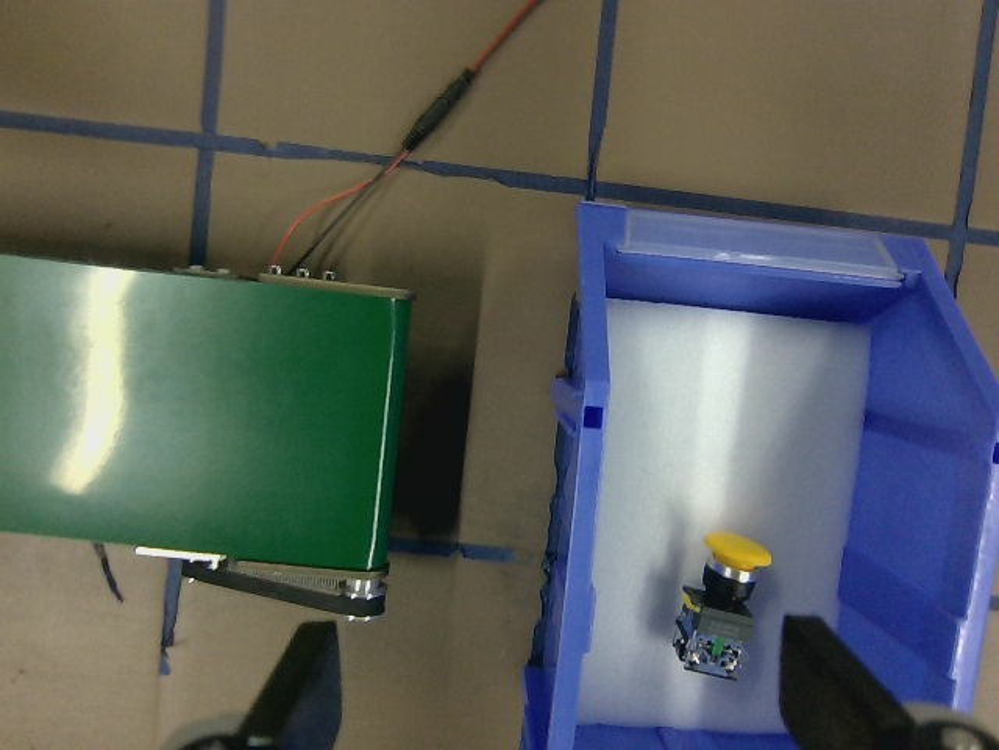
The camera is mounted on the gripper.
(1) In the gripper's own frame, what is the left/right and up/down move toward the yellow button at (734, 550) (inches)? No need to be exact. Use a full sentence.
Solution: It's 5 in to the right and 3 in down.
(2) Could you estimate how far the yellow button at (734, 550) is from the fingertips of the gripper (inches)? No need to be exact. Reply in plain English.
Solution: Distance from the fingertips to the yellow button at (734, 550): 11 in.
